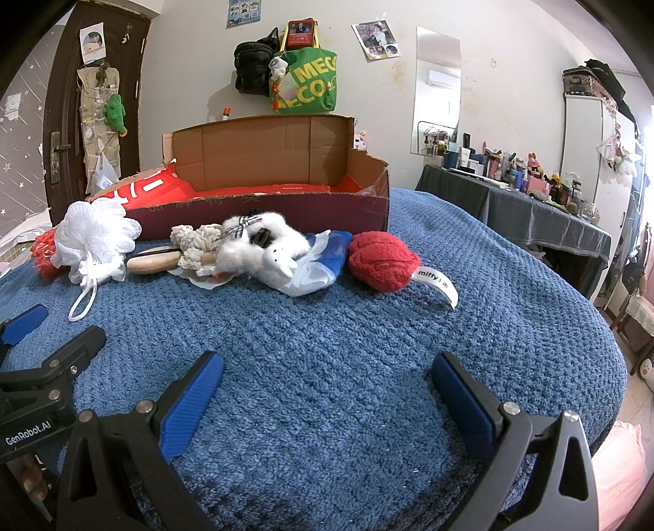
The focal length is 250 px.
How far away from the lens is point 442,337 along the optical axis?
4.81 inches

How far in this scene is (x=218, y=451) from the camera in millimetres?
67

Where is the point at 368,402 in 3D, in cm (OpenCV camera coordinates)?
(1.6, 4.6, 8.9)

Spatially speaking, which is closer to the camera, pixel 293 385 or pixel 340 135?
pixel 293 385

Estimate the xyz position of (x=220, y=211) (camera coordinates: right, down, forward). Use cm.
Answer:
(-9.7, -6.6, 20.7)

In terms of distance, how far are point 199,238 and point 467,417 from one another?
0.19 meters

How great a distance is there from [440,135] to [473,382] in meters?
1.54

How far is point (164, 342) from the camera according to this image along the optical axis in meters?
0.11

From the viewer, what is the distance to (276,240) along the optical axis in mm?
160

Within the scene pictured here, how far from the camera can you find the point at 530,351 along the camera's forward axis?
4.23 inches

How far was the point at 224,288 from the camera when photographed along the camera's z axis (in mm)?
156

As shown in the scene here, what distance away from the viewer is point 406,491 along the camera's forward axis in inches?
2.23

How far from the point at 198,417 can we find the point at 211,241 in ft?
0.42

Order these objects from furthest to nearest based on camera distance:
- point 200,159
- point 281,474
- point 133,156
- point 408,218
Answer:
point 133,156, point 200,159, point 408,218, point 281,474

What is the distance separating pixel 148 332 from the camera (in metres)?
0.11

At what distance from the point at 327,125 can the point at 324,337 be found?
41.1cm

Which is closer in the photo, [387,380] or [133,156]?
[387,380]
